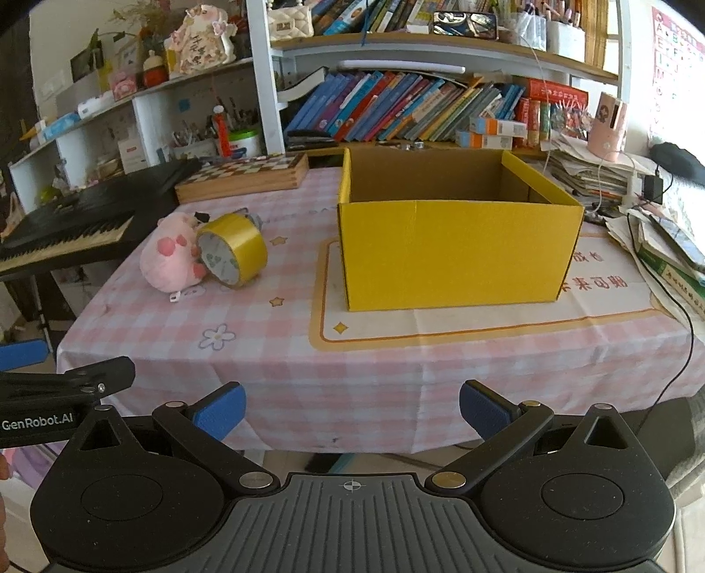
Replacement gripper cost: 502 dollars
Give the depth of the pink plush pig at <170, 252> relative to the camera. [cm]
33.4 cm
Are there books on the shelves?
Yes, many books.
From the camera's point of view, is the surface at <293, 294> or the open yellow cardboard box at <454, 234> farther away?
The surface at <293, 294>
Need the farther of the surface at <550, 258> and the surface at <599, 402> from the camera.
The surface at <599, 402>
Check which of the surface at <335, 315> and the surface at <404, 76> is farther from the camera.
The surface at <404, 76>
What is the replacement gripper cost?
502 dollars
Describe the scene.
A table with a checkered cloth holds an open box, a roll of tape and a plush toy. Behind it are shelves full of books and odds and ends, with a keyboard instrument on the left. Two black gripper jaws with blue pads are in the foreground.
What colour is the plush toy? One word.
Pink
